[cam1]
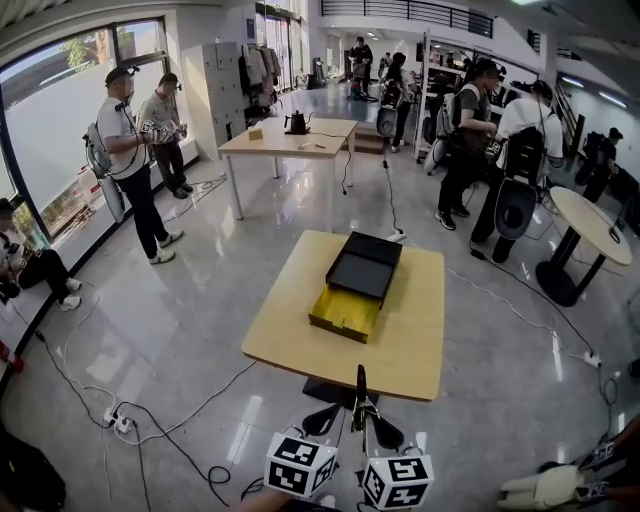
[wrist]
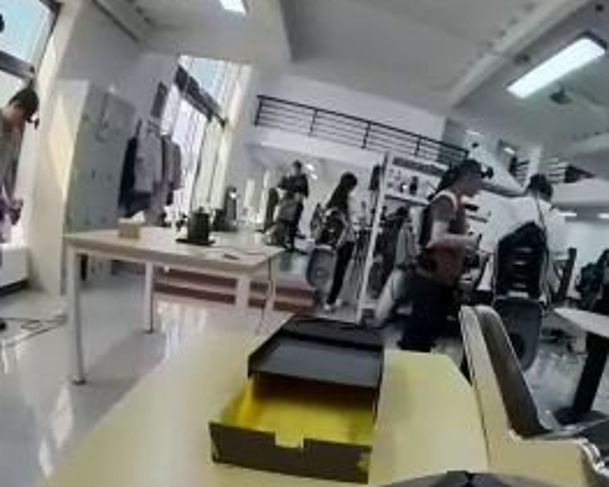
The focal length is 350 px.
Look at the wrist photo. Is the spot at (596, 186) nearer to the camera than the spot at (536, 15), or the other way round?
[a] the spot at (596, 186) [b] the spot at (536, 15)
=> b
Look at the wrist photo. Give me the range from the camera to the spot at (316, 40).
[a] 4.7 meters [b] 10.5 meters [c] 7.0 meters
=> b
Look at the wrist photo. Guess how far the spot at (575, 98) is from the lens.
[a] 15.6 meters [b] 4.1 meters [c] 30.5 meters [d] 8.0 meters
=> d
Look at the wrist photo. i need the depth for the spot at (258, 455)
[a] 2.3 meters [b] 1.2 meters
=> b
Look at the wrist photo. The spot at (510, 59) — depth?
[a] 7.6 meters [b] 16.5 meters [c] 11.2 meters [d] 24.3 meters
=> a
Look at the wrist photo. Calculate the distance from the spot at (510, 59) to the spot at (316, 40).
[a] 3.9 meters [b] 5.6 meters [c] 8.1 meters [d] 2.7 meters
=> b
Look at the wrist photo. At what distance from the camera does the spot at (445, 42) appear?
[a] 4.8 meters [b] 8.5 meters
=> b
